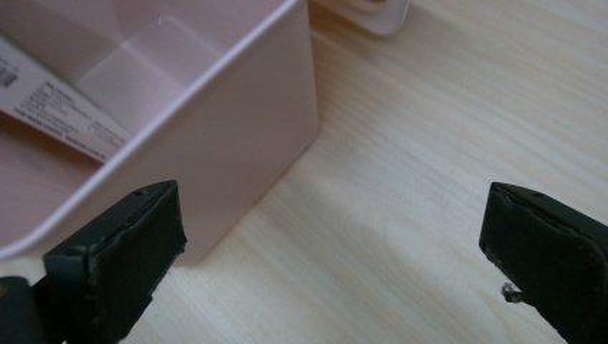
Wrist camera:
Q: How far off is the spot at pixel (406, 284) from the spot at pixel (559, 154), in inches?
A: ~5.4 in.
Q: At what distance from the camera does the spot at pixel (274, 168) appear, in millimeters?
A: ~205 mm.
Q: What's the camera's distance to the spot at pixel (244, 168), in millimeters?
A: ~172 mm.
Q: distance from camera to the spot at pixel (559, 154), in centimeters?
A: ~20.6 cm.
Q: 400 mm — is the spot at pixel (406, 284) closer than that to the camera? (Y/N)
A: Y.
